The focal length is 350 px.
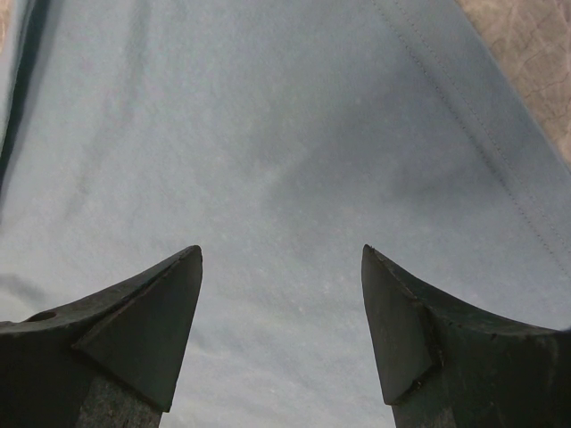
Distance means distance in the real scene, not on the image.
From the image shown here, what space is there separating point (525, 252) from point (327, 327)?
11.2cm

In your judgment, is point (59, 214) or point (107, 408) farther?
point (59, 214)

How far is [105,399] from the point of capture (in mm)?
75

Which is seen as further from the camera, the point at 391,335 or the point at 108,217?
the point at 108,217

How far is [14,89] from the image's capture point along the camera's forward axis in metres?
0.20

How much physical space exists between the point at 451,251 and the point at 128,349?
0.15 metres

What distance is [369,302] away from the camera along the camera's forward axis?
132 millimetres

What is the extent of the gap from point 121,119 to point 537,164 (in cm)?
20.6

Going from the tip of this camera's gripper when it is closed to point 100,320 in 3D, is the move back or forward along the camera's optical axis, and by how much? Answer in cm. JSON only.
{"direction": "back", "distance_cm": 7.5}

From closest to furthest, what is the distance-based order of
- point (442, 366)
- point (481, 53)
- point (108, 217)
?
1. point (442, 366)
2. point (481, 53)
3. point (108, 217)

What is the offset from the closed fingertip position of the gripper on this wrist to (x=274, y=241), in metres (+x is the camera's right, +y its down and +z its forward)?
(-0.005, -0.002, 0.047)

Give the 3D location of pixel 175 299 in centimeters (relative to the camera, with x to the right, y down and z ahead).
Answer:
(-3.9, 2.9, 11.6)

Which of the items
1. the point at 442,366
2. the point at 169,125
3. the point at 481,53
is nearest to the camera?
the point at 442,366

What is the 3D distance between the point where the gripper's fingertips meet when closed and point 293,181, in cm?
4.7

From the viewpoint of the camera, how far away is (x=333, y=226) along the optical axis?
0.604ft

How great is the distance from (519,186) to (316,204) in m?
0.09

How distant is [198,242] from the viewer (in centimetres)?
21.0

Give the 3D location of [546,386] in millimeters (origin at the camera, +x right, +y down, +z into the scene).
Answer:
(32, 22, 44)

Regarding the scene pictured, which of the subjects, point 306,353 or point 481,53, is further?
point 306,353

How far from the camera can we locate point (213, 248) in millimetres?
208

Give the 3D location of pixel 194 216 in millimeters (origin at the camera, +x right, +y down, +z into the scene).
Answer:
(-57, 2, 203)

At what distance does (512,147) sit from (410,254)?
67 mm

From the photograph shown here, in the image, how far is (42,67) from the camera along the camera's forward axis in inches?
7.56

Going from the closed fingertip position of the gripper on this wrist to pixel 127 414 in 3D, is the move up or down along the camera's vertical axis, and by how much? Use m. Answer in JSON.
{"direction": "down", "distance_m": 0.031}

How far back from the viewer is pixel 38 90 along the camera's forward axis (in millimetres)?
198

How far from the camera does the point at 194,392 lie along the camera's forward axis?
26.3cm

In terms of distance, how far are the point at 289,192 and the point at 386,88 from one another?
0.07 meters
